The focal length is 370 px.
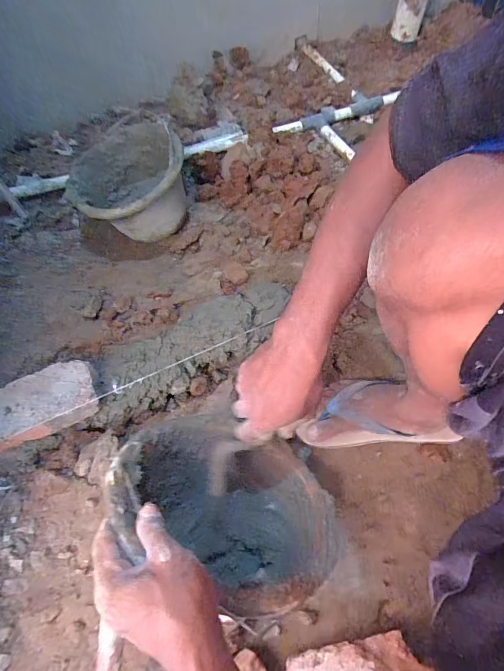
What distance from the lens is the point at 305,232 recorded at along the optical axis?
0.825 m

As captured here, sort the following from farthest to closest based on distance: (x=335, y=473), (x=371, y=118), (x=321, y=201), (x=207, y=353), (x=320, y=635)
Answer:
(x=371, y=118) → (x=321, y=201) → (x=207, y=353) → (x=335, y=473) → (x=320, y=635)

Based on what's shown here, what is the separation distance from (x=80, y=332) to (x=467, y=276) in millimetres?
692

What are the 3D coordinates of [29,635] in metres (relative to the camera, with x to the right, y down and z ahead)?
(-0.301, 0.407, 0.506)

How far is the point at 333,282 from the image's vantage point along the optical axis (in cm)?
34.3

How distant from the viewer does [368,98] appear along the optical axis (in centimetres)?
109.1

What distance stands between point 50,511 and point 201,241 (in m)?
0.603

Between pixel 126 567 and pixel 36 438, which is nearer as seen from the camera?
pixel 126 567

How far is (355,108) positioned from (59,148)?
86.4cm

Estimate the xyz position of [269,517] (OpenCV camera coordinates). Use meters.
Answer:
(0.024, 0.242, 0.499)

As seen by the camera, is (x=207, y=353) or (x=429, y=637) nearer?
(x=429, y=637)

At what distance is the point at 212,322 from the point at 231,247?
0.232 m

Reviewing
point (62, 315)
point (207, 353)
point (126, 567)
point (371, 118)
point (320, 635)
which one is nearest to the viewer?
point (126, 567)

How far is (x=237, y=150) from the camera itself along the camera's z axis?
99.6 cm

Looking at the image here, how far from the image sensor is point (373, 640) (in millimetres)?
445

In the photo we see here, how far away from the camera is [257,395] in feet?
1.217

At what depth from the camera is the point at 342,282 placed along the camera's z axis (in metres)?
0.342

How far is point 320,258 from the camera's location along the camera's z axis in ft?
1.142

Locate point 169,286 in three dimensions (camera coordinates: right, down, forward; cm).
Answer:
(-17.5, -10.3, 79.3)

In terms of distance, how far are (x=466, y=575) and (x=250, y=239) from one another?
0.713 m

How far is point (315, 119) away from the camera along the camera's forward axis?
3.533 feet

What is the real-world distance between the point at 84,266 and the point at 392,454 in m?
0.724

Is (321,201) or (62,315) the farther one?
(321,201)
